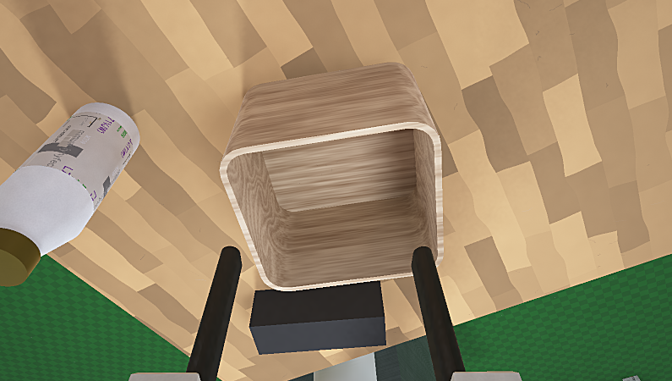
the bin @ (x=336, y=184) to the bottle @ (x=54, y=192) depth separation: 4.7 inches
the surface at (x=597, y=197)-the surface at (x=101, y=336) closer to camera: the surface at (x=597, y=197)
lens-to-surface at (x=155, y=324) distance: 18.7 inches
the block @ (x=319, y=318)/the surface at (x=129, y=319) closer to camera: the block @ (x=319, y=318)
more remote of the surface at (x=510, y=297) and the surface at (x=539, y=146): the surface at (x=510, y=297)
